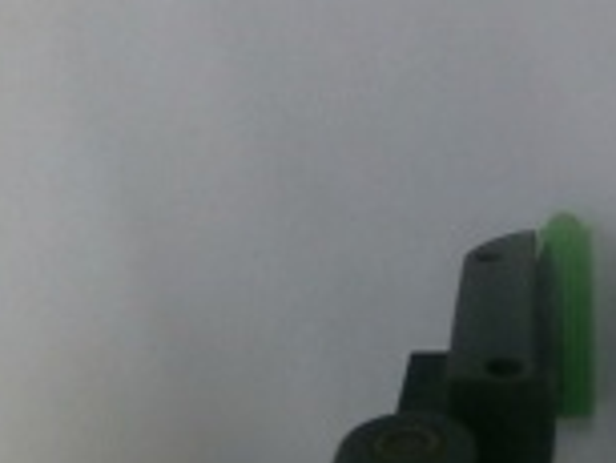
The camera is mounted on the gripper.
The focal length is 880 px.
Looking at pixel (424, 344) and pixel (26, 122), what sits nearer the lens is pixel (424, 344).
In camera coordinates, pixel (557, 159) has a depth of 11 cm.
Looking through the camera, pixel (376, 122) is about 12 cm away.
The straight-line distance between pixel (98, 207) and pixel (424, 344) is 5 cm.
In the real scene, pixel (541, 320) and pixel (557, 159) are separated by 4 cm, point to point.
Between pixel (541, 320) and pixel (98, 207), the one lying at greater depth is pixel (98, 207).
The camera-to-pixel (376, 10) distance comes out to 12 cm.
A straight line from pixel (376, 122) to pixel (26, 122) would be 5 cm long.
